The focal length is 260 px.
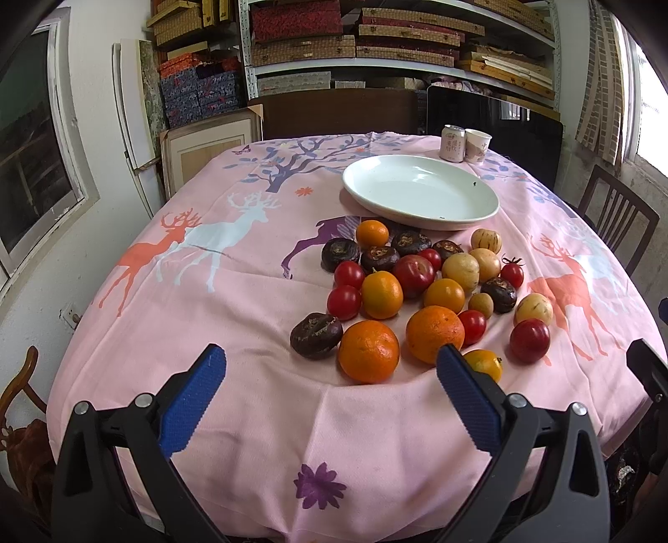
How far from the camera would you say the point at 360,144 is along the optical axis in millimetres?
628

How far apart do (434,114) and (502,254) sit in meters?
1.128

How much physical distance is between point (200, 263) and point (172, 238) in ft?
0.340

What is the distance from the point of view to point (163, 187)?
133.4cm

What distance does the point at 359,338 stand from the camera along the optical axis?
169mm

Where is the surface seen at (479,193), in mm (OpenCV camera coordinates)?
(258, -141, 376)

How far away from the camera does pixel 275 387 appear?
0.176 meters

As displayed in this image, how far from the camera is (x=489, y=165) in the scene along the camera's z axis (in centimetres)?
53.0

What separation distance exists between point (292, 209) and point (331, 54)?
3.747 feet

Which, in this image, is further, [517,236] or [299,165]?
[299,165]

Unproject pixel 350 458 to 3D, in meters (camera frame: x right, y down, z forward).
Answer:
(0.012, 0.110, 0.125)

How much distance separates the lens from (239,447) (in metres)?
0.137

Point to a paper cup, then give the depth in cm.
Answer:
[477,145], 50.4 cm

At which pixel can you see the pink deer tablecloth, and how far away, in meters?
[234, 301], 0.240 meters

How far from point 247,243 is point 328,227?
0.109 m

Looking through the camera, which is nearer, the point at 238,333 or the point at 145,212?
the point at 238,333

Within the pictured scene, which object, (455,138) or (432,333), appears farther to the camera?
(455,138)

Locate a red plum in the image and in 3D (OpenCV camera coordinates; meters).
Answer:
(529, 339), at (0.165, 0.053, 0.160)

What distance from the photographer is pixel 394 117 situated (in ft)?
3.734

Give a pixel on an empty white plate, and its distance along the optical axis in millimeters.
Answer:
(420, 191), 402 millimeters

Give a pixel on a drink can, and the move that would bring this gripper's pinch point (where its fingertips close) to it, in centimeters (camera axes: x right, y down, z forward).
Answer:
(452, 143), offset (30.0, -35.8, 38.9)

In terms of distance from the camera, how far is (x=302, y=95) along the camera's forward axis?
1087 millimetres
